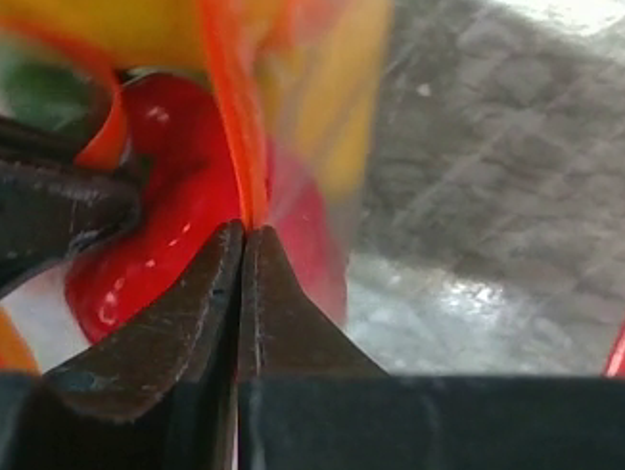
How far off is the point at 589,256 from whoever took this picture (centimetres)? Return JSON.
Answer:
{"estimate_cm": 30.3}
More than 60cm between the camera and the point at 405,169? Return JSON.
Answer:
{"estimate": false}
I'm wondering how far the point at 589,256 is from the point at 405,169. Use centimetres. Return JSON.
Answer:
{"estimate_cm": 8.2}
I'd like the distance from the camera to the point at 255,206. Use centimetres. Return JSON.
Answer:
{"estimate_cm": 15.3}
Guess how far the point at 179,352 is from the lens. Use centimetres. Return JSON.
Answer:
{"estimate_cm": 8.6}
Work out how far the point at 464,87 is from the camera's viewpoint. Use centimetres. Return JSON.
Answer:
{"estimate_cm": 31.6}
